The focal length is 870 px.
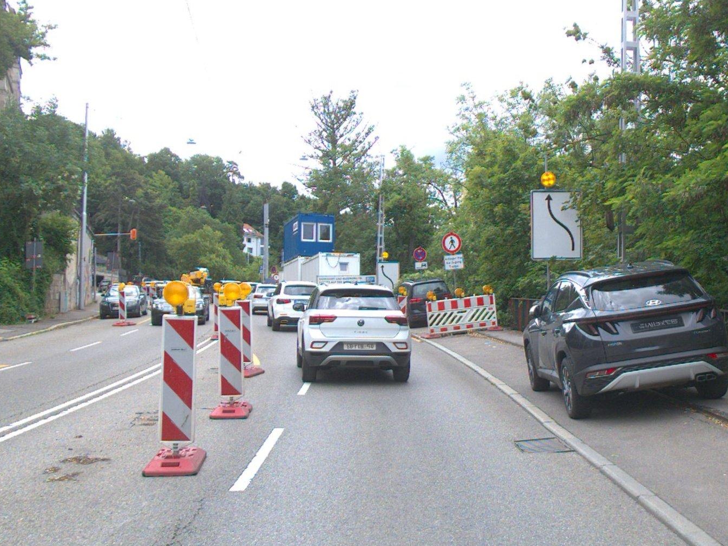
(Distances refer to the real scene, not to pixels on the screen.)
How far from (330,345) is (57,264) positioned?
26.9m

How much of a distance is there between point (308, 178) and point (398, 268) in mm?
13633

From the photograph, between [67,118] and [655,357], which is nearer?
[655,357]

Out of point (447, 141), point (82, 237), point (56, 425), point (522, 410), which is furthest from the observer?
point (82, 237)

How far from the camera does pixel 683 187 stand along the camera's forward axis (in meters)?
10.9

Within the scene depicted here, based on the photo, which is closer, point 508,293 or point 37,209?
point 508,293

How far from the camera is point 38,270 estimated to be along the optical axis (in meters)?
34.3

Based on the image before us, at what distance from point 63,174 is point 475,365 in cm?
2392

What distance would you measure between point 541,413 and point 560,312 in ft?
4.41

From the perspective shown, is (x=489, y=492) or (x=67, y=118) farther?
(x=67, y=118)

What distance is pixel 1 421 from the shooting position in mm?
10431

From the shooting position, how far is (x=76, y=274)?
44.9 m

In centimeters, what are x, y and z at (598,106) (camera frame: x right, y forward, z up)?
(363, 1333, 247)

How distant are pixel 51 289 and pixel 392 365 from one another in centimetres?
2688

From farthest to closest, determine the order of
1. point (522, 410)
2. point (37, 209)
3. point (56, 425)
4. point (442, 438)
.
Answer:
point (37, 209) → point (522, 410) → point (56, 425) → point (442, 438)

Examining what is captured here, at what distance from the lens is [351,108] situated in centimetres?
7126

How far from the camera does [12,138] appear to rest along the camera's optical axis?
113ft

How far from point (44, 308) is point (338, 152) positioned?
28441mm

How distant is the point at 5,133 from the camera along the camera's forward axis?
112ft

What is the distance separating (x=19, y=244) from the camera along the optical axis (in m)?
36.1

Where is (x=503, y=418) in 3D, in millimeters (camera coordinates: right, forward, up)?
(1685, 10420, -1678)

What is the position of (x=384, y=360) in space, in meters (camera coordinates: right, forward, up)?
(0.31, 13.33, -1.28)

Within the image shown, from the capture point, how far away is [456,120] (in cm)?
3464
